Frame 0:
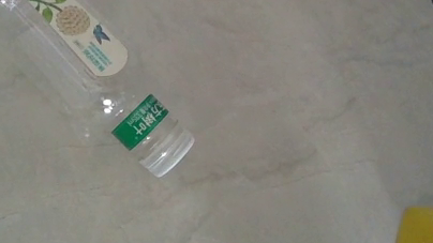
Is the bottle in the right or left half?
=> Left.
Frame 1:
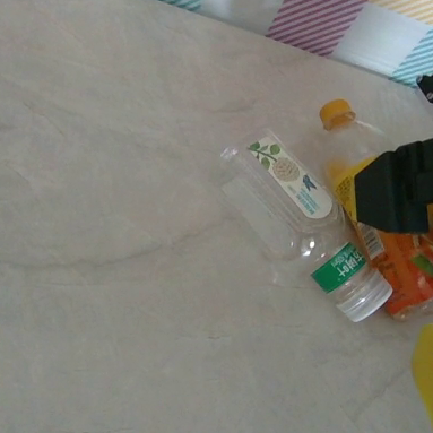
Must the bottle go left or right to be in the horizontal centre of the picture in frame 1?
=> Left.
